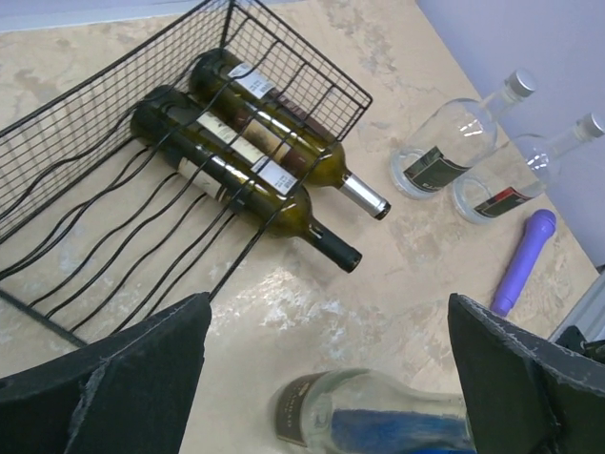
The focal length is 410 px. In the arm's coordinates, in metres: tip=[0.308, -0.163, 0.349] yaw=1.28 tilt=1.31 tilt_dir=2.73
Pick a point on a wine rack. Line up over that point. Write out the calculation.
Wine rack: at (53, 144)
Where the gripper would land: (203, 382)
Gap right in the image ~ -0.192 m
Gap up in the image ~ 0.232 m
Image right, in the arm's axes = (cos(yaw), sin(yaw)) = (cos(1.28), sin(1.28)) = (0.287, 0.958)
Image up, in the arm's axes = (-sin(yaw), cos(yaw)) = (-0.958, 0.287)
Move = gap right * image right + gap up * image up = -0.192 * (0.287, 0.958) + 0.232 * (-0.958, 0.287) = (-0.277, -0.117) m
New position = tip + move = (0.308, -0.163) + (-0.277, -0.117) = (0.031, -0.280) m
Length of the move = sqrt((-0.277)**2 + (-0.117)**2) = 0.301 m
Already lined up (within 0.02 m)? 0.301 >= 0.02, so no
